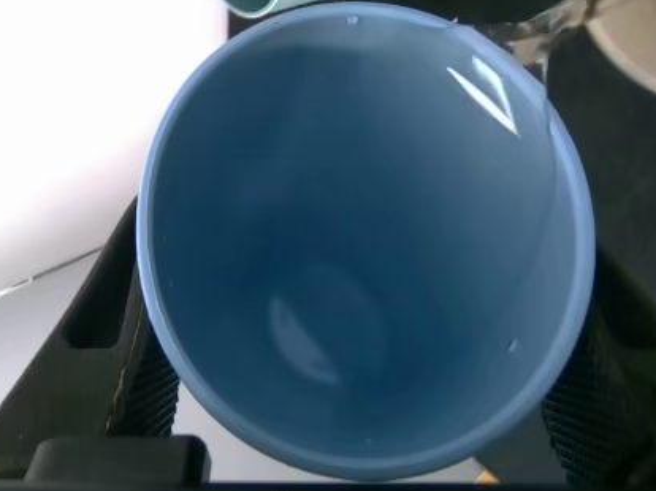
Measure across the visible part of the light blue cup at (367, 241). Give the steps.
Physical size ≈ 6.7 cm
Edges: (138, 241), (594, 241)
Size in pixels = 594 - 138 = 456 px
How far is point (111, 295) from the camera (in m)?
0.088
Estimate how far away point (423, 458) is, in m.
0.066
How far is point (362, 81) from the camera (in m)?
0.099
